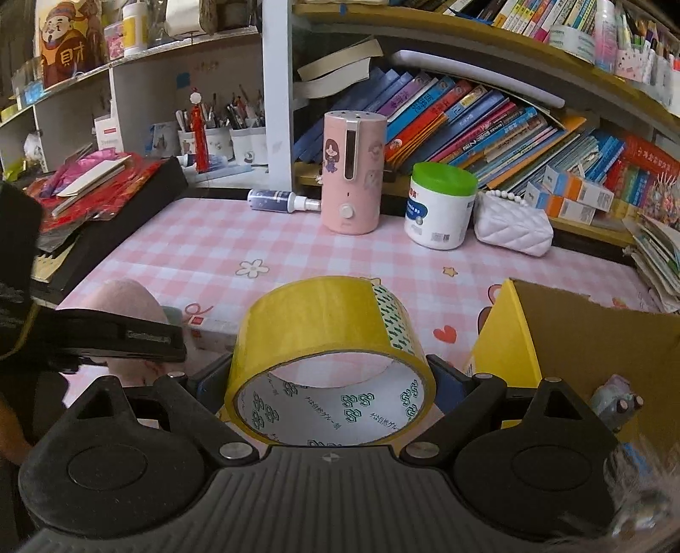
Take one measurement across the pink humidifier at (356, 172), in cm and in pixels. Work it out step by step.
Physical size ≈ 7.8 cm
Edge pixels: (322, 170), (382, 174)
Size in pixels = √((382 − 322)² + (174 − 170)²) = 60 px
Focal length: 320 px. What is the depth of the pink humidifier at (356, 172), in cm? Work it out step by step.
Depth = focal length × physical size ÷ size in pixels = 320 × 7.8 ÷ 60 = 41.6 cm
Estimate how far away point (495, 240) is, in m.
0.41
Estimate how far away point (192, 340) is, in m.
0.26
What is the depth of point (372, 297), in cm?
11.4
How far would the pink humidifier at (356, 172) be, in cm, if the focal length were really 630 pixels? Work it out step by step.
Depth = focal length × physical size ÷ size in pixels = 630 × 7.8 ÷ 60 = 81.9 cm
